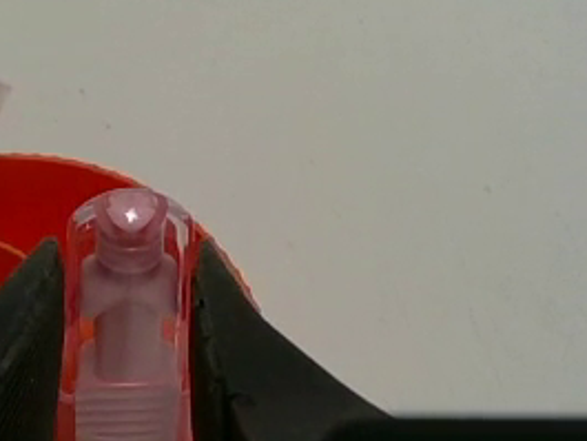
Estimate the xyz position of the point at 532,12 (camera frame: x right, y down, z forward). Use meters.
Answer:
(0.111, -0.099, 0.423)

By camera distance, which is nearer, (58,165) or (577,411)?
(58,165)

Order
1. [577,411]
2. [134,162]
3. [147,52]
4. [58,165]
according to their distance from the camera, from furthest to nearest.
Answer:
[147,52]
[134,162]
[577,411]
[58,165]

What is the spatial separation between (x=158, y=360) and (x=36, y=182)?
9.5 centimetres

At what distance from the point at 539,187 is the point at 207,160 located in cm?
13.3

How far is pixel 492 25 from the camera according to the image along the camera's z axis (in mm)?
417

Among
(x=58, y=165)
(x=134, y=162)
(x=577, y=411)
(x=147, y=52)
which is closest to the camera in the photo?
(x=58, y=165)

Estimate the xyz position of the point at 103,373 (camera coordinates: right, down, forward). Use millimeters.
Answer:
(-34, 27, 151)

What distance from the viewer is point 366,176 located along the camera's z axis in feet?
1.182

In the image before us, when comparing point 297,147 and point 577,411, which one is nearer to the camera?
point 577,411

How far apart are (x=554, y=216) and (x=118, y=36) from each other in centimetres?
20.7

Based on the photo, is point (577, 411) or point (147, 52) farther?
point (147, 52)

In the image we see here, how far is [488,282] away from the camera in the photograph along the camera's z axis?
13.14 inches

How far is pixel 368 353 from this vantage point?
1.028ft

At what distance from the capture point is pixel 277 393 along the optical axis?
0.087m

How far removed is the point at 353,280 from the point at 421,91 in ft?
0.338

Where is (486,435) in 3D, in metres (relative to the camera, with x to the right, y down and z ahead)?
(0.007, 0.008, 0.035)

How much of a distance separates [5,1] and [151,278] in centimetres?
31.9

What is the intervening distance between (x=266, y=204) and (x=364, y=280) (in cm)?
4.9

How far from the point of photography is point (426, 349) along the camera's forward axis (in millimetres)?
316

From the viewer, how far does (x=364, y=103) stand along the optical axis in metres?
0.384

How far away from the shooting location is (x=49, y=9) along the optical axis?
0.411 m

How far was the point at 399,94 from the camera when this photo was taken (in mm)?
388
